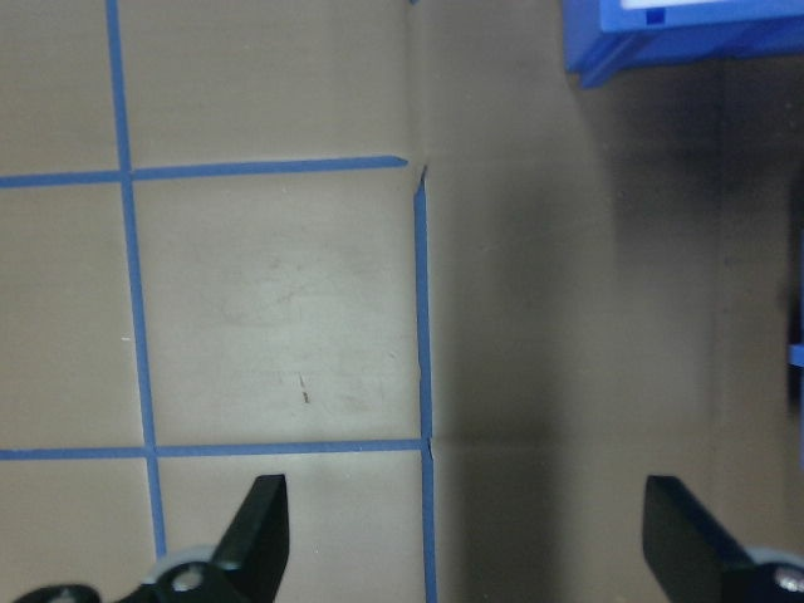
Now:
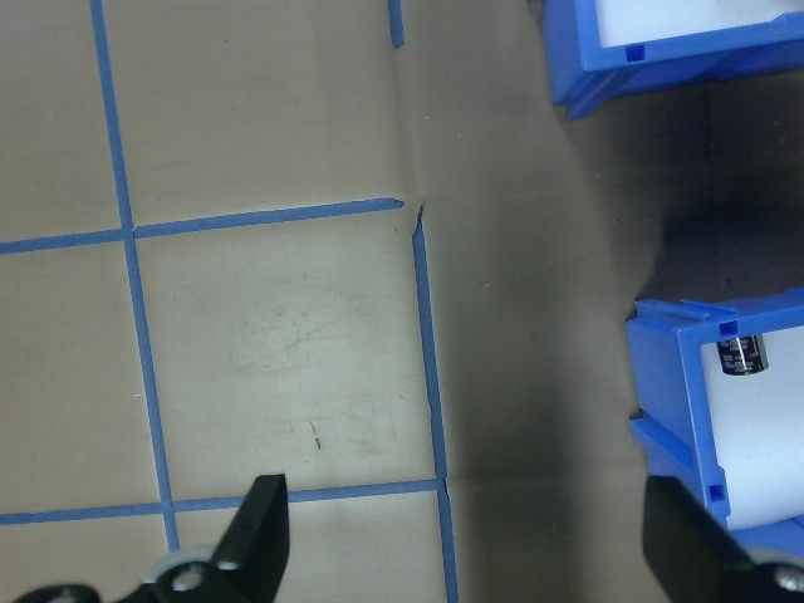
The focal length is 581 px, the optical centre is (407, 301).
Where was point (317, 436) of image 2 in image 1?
[305, 390]
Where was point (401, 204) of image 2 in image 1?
[405, 162]
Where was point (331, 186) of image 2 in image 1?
[334, 139]
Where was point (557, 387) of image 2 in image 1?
[548, 357]
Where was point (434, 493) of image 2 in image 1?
[417, 452]
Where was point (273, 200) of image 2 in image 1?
[275, 149]
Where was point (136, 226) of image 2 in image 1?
[134, 169]
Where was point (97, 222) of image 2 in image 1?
[94, 161]
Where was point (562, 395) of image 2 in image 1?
[552, 365]
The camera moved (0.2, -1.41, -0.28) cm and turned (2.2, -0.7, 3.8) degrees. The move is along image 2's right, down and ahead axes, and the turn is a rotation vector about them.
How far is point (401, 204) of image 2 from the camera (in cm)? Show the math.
Same point in image 1: (405, 162)
Lens distortion: small
Without the rotation = (405, 162) rotated by (-2.2, 0.7, -3.8) degrees = (404, 186)
Shift in y = 186 - 204 = -18 px
Pixels from centre = 186 - 301 = -115 px
Depth = (focal length * move down - pixels from centre * move ahead) / shift = (581 * (-1.41) - (-115) * (-0.28)) / (-18) = (-819.21 - 32.2) / (-18) = -851.41 / (-18) = 47.3 cm
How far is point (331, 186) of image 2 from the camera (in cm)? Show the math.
Same point in image 1: (334, 139)
Lens distortion: small
Without the rotation = (334, 139) rotated by (-2.2, 0.7, -3.8) degrees = (332, 168)
Shift in y = 168 - 186 = -18 px
Pixels from centre = 168 - 301 = -133 px
Depth = (focal length * move down - pixels from centre * move ahead) / shift = (581 * (-1.41) - (-133) * (-0.28)) / (-18) = (-819.21 - 37.24) / (-18) = -856.45 / (-18) = 47.6 cm
